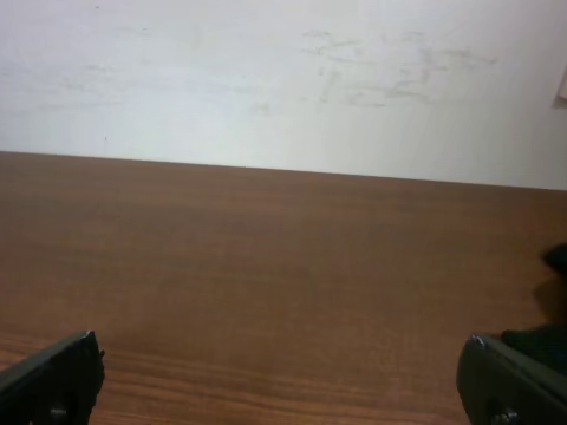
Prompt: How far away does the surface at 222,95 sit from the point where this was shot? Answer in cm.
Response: 58.0 cm

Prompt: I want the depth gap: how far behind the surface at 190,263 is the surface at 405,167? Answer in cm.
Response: 20.1 cm

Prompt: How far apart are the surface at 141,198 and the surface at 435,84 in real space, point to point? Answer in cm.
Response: 44.5 cm

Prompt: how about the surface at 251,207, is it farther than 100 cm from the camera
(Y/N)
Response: N

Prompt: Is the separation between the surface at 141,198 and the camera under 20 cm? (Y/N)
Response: N

